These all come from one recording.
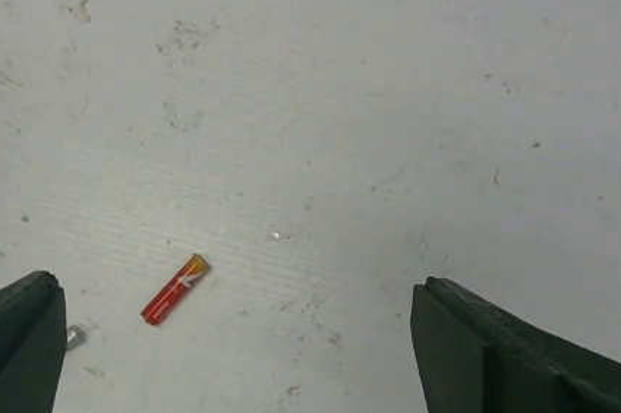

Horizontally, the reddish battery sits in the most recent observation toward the left.
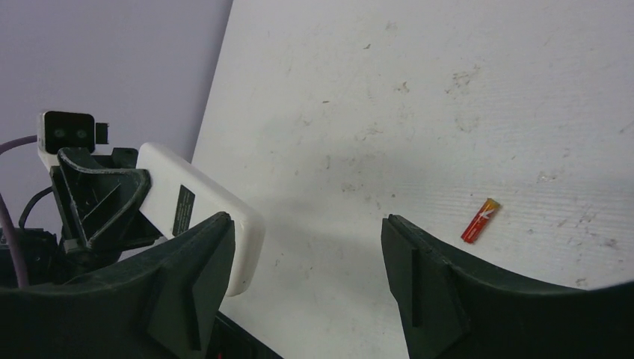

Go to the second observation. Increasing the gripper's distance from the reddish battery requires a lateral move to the left.
